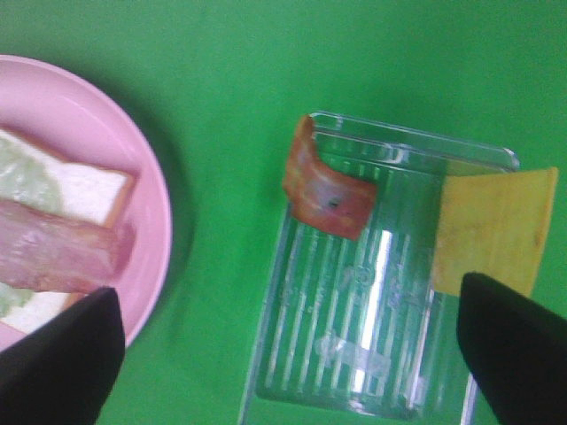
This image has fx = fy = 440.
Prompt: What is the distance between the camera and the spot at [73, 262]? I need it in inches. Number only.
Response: 10.3

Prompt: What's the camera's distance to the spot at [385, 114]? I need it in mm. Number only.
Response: 312

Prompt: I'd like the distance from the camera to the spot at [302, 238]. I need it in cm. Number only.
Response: 30.3

